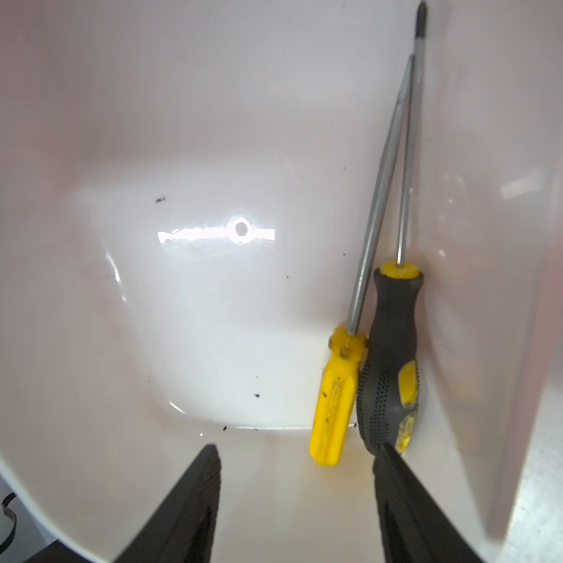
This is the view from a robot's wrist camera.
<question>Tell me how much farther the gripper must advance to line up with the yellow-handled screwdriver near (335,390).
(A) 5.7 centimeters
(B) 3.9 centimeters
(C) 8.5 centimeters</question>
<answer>B</answer>
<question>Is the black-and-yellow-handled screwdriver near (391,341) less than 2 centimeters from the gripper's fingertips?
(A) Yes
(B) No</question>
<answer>B</answer>
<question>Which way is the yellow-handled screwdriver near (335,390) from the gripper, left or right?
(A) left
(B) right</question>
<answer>B</answer>
